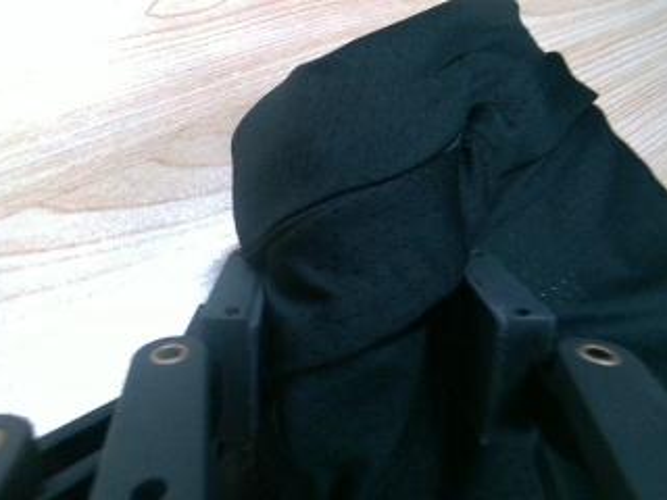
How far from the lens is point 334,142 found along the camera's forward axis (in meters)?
0.089

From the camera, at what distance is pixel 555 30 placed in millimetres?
202

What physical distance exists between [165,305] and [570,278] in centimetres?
10.9

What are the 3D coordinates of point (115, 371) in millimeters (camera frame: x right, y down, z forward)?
(-48, 27, 97)

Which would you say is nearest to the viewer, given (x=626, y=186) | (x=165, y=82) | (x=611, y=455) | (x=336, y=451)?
(x=611, y=455)

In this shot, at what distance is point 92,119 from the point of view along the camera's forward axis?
12.1cm

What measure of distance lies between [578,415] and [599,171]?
4.88 inches

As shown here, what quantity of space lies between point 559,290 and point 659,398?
0.069 metres

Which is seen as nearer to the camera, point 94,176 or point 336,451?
point 336,451

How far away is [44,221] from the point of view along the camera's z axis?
106 millimetres

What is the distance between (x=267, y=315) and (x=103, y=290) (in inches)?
1.81

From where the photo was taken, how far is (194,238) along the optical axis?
0.115m

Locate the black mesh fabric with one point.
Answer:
(397, 157)

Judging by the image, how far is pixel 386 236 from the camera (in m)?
0.086

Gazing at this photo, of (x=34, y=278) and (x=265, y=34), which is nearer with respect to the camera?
(x=34, y=278)

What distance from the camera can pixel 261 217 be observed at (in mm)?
92

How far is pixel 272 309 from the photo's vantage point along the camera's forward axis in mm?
84

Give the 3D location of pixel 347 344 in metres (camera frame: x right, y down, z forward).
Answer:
(0.002, 0.017, 0.081)
